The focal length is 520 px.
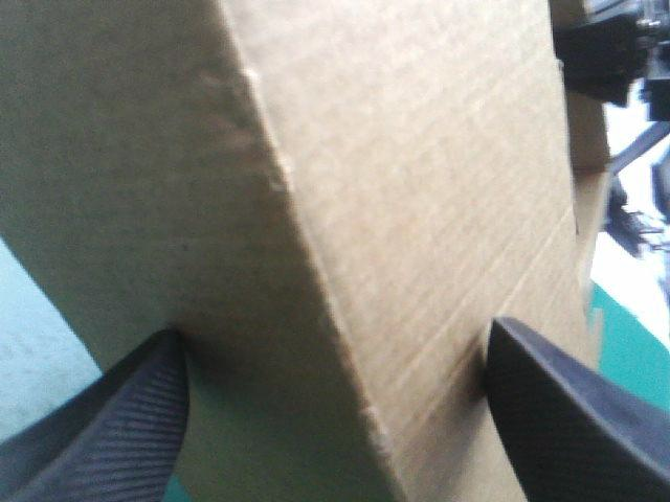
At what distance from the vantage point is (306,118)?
7.9cm

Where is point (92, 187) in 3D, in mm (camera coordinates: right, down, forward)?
(-51, -8, 111)

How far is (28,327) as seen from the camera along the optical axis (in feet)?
1.181

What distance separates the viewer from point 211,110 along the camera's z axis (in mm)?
77

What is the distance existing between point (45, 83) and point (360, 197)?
67 mm

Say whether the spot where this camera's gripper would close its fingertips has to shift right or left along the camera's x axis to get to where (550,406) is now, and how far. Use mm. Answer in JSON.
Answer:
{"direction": "right", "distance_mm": 36}

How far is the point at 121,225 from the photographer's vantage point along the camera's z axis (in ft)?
0.365

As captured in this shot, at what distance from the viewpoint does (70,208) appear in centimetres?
12.3

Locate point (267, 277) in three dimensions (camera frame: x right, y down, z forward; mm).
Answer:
(-11, 9, 88)

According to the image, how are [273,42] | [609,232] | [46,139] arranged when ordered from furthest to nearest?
[609,232]
[46,139]
[273,42]

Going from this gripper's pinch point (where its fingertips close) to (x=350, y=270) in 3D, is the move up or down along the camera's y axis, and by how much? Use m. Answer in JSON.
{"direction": "up", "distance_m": 0.024}

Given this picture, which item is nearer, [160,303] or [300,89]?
[300,89]

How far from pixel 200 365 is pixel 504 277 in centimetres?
8.1

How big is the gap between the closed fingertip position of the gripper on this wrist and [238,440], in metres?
0.037

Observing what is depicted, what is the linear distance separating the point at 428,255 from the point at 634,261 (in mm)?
1151

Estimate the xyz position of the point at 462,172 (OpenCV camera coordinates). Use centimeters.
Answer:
(3.0, -1.2, 11.9)

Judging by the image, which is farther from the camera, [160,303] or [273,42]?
[160,303]

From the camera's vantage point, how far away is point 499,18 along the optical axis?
13.7 cm

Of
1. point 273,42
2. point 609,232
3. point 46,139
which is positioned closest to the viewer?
point 273,42

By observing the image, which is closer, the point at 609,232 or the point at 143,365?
the point at 143,365

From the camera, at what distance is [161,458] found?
0.102 m

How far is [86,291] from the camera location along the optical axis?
0.143 meters

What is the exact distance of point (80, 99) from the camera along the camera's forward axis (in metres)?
0.098

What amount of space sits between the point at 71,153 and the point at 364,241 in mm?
66

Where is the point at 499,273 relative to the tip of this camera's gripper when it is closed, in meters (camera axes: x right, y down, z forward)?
(0.043, -0.019, 0.016)
